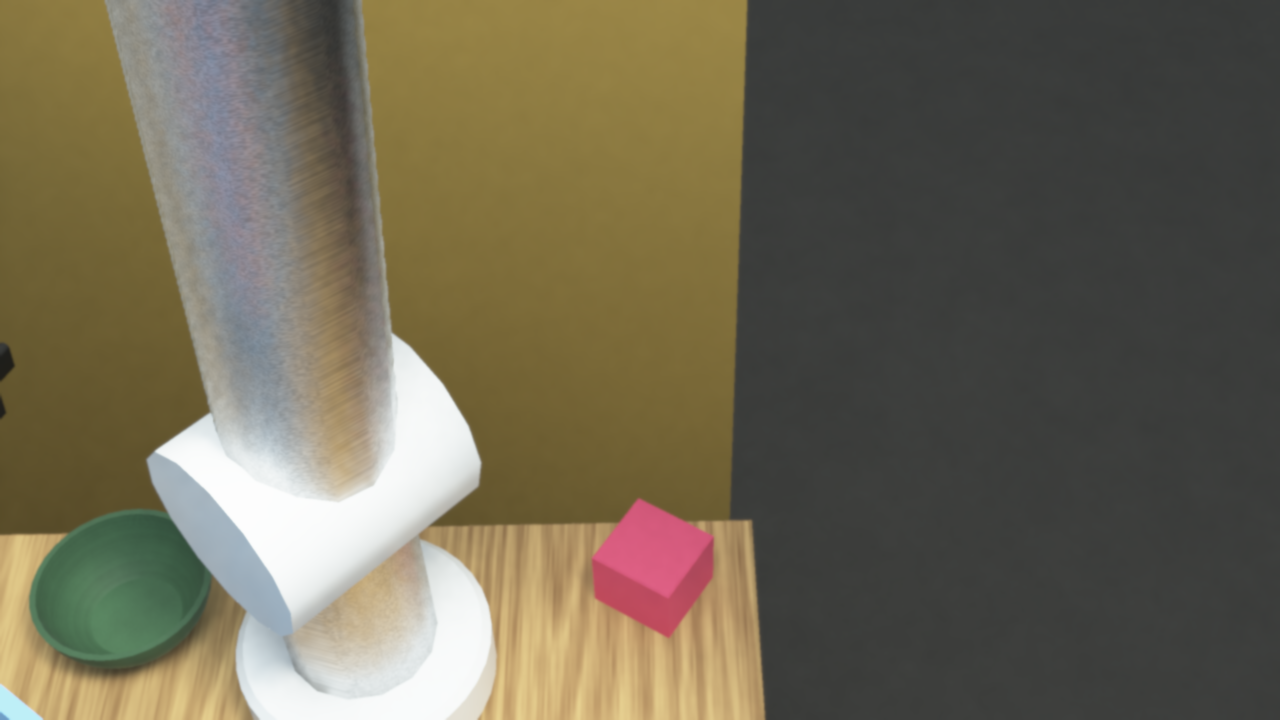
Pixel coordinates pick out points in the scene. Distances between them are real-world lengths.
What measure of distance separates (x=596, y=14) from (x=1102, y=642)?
3.604 feet

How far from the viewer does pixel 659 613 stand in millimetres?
767

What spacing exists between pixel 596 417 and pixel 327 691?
52.9 centimetres

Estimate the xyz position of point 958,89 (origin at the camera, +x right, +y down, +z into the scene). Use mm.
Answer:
(472, -401, 2385)

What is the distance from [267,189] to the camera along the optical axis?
0.467 metres

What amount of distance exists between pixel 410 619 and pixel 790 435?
1.289 metres

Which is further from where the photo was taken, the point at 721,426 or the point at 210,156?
the point at 721,426

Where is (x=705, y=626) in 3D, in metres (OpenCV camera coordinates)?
(0.032, 0.130, 0.784)

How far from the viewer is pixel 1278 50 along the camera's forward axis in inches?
95.60

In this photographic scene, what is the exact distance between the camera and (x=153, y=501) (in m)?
1.306

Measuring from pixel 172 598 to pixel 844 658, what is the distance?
42.54 inches

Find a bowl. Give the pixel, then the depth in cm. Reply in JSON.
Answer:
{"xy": [119, 590], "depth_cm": 80.0}

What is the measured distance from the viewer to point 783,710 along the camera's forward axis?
171.5cm

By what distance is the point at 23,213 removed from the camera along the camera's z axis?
3.492 feet

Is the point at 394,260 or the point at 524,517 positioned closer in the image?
the point at 394,260

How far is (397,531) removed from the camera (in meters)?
0.636

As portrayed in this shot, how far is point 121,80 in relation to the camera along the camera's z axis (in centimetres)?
98.2

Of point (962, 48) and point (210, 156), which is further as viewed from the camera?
point (962, 48)
